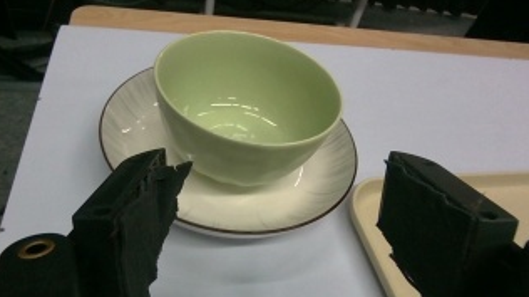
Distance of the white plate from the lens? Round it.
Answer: Approximately 24 cm
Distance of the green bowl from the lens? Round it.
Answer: Approximately 29 cm
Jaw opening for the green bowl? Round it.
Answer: Approximately 11 cm
